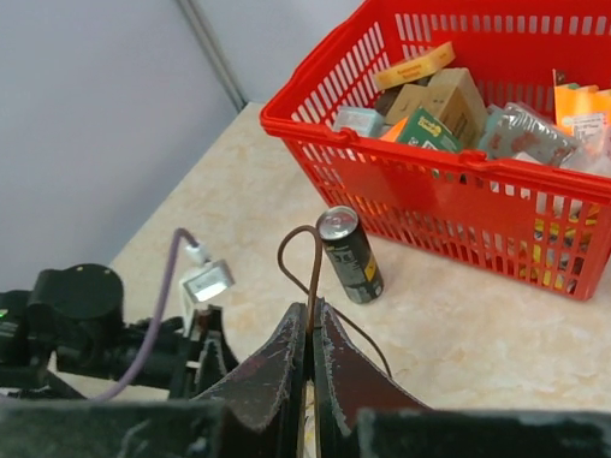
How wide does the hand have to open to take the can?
The width of the can is 5 centimetres.
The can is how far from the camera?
From where the picture was taken, the can is about 59 centimetres away.
